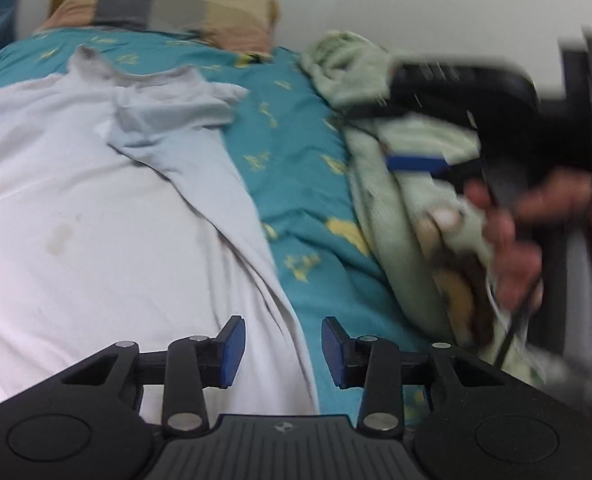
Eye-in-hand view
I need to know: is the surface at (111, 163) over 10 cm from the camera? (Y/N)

Y

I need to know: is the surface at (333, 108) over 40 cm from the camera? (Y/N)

Y

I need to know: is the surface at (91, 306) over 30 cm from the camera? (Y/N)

N

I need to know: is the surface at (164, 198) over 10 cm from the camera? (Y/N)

Y

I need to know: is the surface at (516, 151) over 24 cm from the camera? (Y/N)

N

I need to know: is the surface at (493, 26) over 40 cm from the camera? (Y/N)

Y

